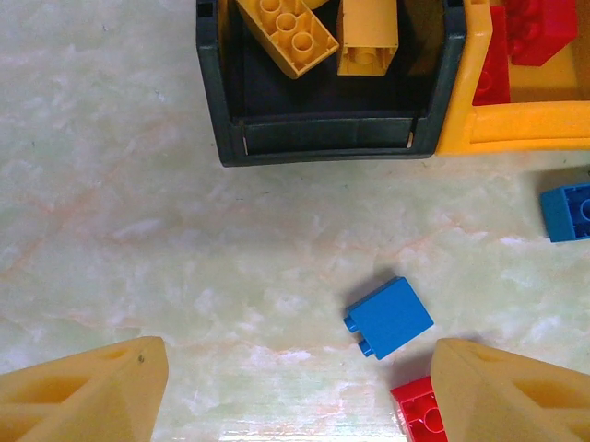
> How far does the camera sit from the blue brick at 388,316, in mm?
Around 204 mm.
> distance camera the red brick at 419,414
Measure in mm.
Approximately 192 mm.
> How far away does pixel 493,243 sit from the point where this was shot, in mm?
226 mm.
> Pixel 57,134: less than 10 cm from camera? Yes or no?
No.
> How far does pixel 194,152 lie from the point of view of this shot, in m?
Around 0.232 m.
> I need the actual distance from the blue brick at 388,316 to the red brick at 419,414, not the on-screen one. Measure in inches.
That's roughly 2.1 in.
